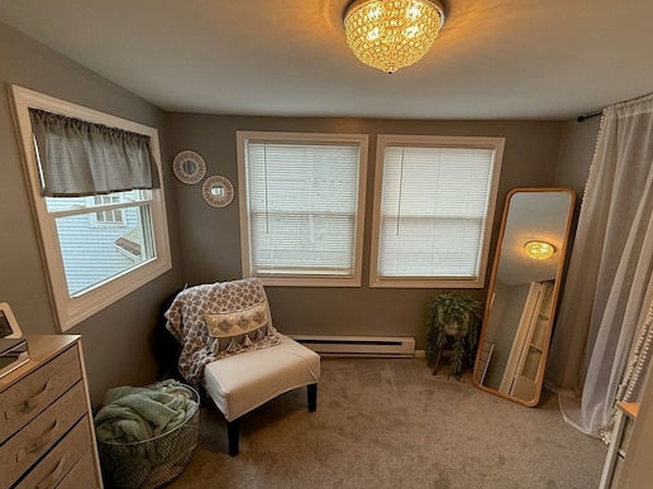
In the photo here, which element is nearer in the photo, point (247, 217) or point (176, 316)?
point (176, 316)

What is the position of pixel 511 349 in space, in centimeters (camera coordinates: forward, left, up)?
(250, -153, -88)

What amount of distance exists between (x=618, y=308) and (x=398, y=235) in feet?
5.31

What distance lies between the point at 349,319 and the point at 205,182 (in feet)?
5.95

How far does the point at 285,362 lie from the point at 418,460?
1018 millimetres

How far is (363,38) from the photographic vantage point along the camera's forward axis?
3.57ft

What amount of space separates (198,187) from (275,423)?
201 cm

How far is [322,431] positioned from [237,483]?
1.96 ft

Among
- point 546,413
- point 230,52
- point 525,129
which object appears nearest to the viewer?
point 230,52

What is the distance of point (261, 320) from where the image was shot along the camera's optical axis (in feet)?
7.76

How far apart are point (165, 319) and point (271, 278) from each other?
0.94 meters

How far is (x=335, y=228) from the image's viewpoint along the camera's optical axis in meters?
2.91

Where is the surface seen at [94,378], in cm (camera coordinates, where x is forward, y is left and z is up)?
(175, 129, -76)

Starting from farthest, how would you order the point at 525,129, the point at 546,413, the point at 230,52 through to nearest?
the point at 525,129 > the point at 546,413 > the point at 230,52

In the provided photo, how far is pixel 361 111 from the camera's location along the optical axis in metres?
2.49

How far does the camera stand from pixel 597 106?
7.08 ft

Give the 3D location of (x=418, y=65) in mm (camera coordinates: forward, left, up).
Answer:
(1555, -447, 861)

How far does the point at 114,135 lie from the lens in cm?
199

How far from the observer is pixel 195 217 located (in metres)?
2.86

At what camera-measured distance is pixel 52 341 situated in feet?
3.99

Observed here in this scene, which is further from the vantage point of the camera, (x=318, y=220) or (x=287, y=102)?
(x=318, y=220)

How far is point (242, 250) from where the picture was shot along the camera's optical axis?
9.60 feet

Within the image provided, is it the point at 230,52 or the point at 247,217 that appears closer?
the point at 230,52
